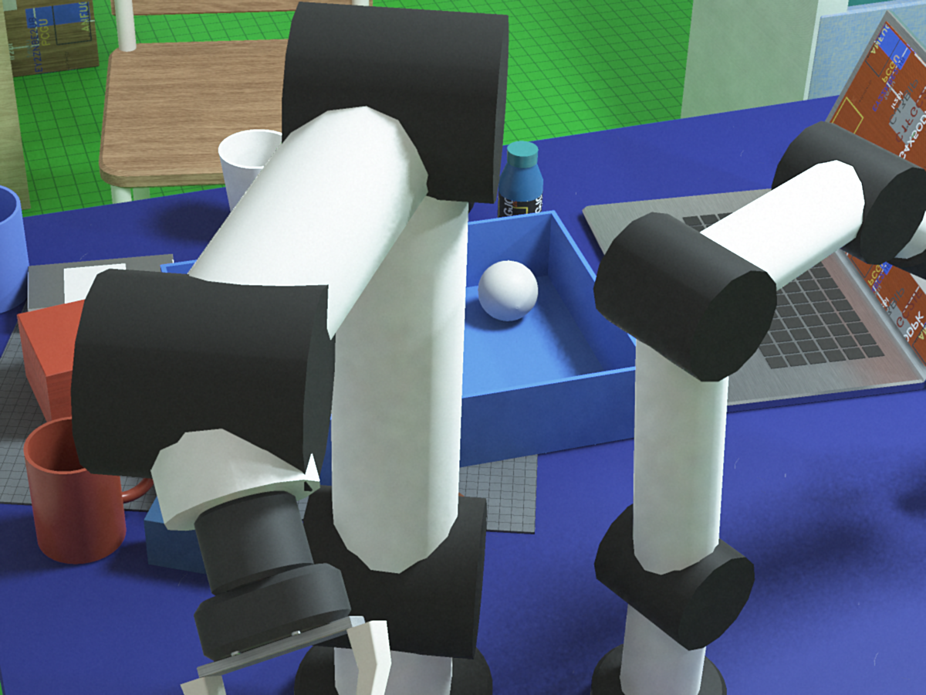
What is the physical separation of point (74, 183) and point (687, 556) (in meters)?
2.488

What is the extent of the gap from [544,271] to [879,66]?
39.6cm

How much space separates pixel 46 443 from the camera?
141.8cm

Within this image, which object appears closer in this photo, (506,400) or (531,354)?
(506,400)

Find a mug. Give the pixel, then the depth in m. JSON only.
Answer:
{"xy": [73, 499], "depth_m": 1.378}

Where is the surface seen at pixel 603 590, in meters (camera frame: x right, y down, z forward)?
(0.111, 0.192, 1.411)

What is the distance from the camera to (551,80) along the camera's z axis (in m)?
3.837

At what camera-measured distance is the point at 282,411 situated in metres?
0.887

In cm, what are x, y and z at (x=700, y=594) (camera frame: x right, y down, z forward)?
(15.6, 16.2, 117.4)

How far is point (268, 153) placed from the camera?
1801 mm

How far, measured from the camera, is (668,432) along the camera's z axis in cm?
110.2

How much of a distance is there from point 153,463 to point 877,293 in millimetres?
982

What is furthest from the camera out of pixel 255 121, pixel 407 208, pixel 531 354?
pixel 255 121

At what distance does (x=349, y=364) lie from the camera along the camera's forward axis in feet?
3.571

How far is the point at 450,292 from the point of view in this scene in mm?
1067

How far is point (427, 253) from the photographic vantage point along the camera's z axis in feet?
3.409

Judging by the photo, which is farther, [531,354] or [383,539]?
[531,354]

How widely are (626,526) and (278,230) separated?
0.388 metres
